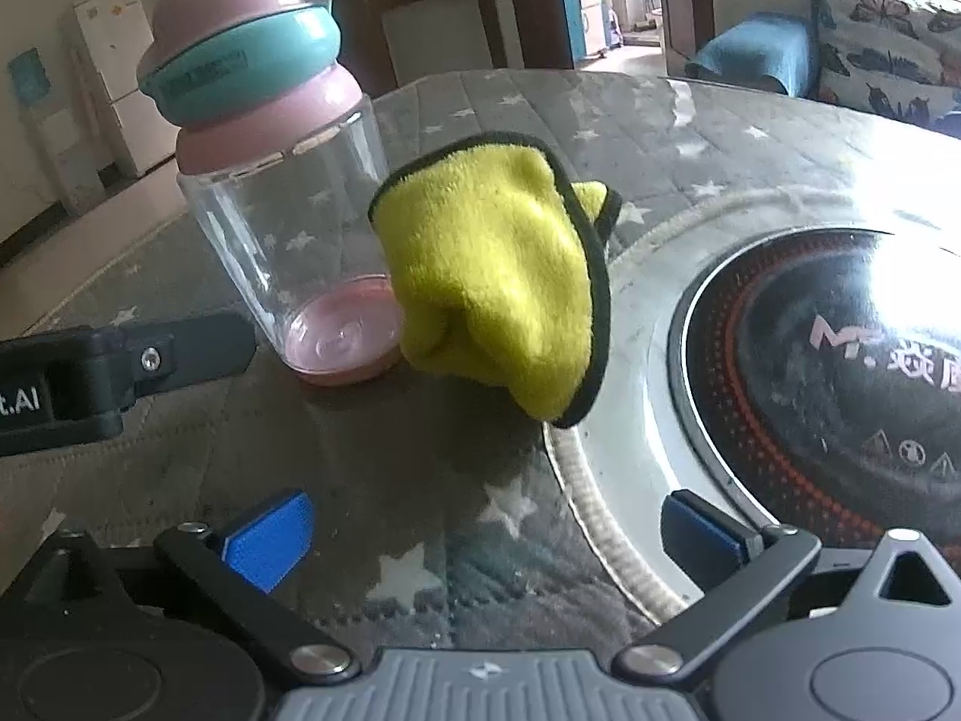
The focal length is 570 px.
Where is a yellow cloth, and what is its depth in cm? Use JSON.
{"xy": [491, 241], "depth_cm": 15.3}
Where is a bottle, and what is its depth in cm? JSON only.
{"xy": [280, 152], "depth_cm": 16.4}
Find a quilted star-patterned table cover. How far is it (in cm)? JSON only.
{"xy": [448, 540], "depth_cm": 17.3}
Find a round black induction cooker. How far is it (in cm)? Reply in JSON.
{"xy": [863, 382], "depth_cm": 18.6}
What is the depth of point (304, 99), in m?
0.161
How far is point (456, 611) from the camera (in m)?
0.155
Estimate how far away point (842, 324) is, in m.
0.211
